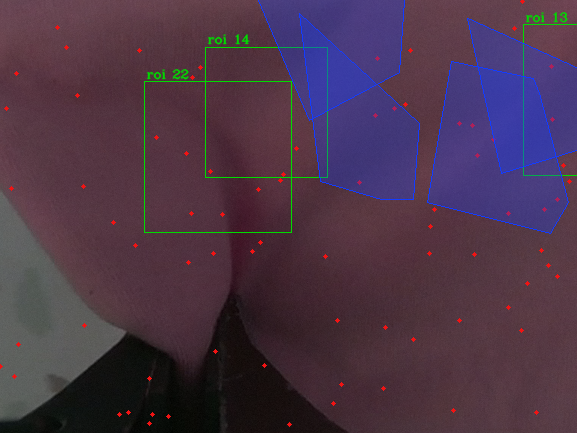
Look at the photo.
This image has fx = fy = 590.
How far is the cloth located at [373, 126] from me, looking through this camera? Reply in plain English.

The range from the camera to the cloth located at [373, 126] is 150 mm.

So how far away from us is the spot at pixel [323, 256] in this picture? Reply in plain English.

In this image, the depth of the spot at pixel [323, 256] is roughly 155 mm.

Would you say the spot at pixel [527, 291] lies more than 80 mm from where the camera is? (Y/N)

Y

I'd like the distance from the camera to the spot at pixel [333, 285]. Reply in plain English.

From the viewpoint of this photo, the spot at pixel [333, 285] is 156 mm away.

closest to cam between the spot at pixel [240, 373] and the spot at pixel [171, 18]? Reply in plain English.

Of the spot at pixel [240, 373] and the spot at pixel [171, 18], the one in front from the camera's view is the spot at pixel [240, 373].

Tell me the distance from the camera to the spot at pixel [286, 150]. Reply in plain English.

The depth of the spot at pixel [286, 150] is 150 mm.

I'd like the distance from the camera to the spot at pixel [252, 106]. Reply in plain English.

The spot at pixel [252, 106] sits 146 mm from the camera.

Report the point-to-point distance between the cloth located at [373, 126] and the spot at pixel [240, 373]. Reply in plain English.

The 3D distance between the cloth located at [373, 126] and the spot at pixel [240, 373] comes to 80 mm.

